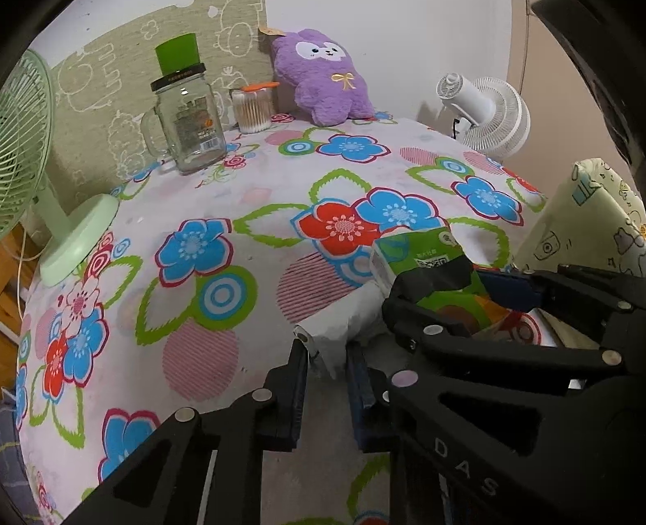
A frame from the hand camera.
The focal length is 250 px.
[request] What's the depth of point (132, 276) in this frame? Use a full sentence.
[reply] Relative to the camera, point (132, 276) sits at a depth of 17.6 cm.
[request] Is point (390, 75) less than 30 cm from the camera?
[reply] No
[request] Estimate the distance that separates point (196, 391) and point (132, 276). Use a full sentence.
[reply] A straight line from point (196, 391) to point (132, 276) would be 13.0 cm long.
